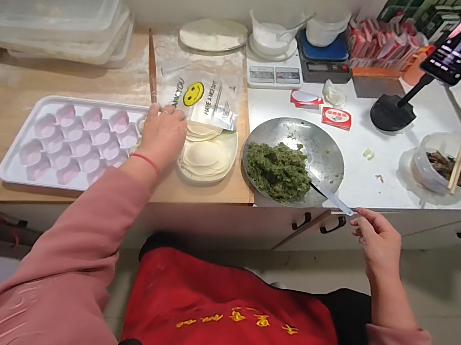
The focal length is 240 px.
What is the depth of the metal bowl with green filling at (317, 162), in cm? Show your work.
Opposite edges: (241, 162), (344, 162)
Real size ≈ 23.1 cm
Size in the image = 344 - 241 = 103 px
Depth = focal length × real size / size in the image = 240 × 23.1 / 103 = 53.8 cm
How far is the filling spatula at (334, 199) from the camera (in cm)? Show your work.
Opposite edges: (311, 182), (353, 215)
Real size ≈ 11.1 cm
Size in the image = √((353 - 311)² + (215 - 182)²) = 53 px
Depth = focal length × real size / size in the image = 240 × 11.1 / 53 = 50.3 cm
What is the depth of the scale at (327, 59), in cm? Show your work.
Opposite edges: (299, 55), (348, 55)
Real size ≈ 14.8 cm
Size in the image = 348 - 299 = 49 px
Depth = focal length × real size / size in the image = 240 × 14.8 / 49 = 72.5 cm
